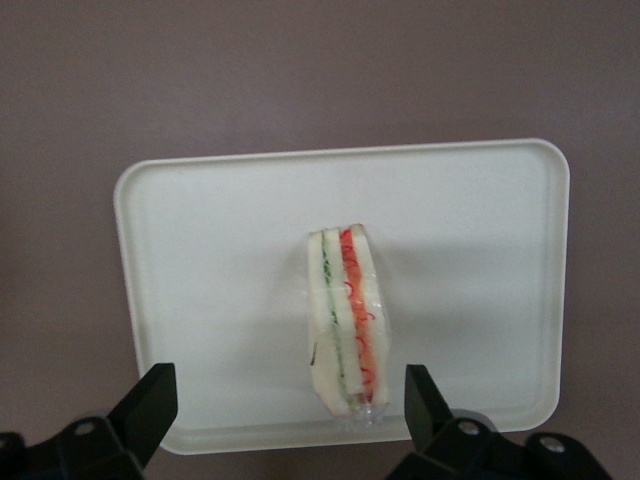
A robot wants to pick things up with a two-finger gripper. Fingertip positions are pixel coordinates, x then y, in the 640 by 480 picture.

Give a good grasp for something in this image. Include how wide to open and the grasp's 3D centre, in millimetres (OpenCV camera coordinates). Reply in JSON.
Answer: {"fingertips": [[295, 320], [396, 318]], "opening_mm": 82, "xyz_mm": [19, 60, 314]}

